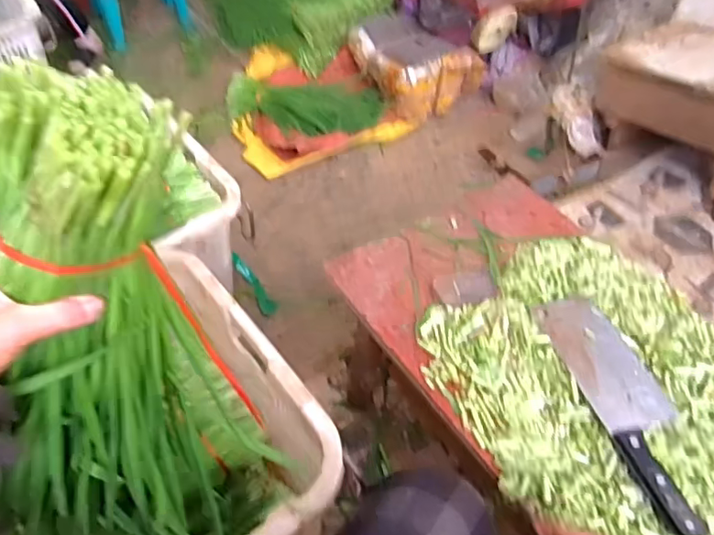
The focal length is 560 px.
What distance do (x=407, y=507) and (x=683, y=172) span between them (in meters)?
1.480

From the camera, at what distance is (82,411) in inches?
15.59

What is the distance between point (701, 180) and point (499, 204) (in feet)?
3.170

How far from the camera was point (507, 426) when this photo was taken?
69.7 centimetres

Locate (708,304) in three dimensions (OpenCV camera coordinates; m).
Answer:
(0.755, 0.078, 1.362)

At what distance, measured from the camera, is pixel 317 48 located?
6.286 feet

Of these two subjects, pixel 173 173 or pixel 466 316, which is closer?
pixel 466 316

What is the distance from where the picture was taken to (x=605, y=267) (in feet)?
2.789

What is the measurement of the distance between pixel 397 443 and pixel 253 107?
1163 millimetres

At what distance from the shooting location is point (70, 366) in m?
0.369

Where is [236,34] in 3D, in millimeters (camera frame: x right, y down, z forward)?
(-457, -884, 2038)

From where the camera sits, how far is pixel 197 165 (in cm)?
104.4

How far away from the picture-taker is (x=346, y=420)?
1053 mm

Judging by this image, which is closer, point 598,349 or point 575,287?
point 598,349

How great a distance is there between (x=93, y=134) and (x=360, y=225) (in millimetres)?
1238

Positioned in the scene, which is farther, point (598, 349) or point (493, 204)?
point (493, 204)

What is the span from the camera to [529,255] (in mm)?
868

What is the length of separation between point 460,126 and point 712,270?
798 millimetres

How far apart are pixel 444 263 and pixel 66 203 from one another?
64.9 centimetres

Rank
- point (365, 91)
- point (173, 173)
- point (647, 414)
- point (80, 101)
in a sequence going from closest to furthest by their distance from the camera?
1. point (80, 101)
2. point (647, 414)
3. point (173, 173)
4. point (365, 91)

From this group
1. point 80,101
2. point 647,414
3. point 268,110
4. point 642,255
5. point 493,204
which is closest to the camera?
point 80,101

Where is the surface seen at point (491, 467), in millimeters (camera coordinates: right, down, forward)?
(147, 225, 669)

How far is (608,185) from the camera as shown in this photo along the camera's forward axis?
1634mm
